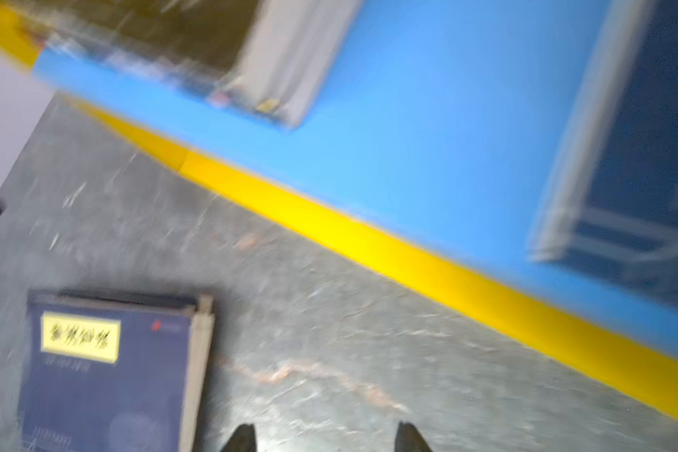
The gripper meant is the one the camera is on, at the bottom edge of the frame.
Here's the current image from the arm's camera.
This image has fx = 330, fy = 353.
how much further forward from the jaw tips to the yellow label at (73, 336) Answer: roughly 171 millimeters
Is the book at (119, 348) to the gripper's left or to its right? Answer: left
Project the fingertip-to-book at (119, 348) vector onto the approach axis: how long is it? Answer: roughly 152 millimeters
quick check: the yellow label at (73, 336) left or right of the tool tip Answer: left
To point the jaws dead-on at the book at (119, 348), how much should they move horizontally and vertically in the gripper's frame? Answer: left: 168 millimeters / down: 100 millimeters
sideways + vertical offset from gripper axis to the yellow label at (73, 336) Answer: left: 220 millimeters / down: 103 millimeters
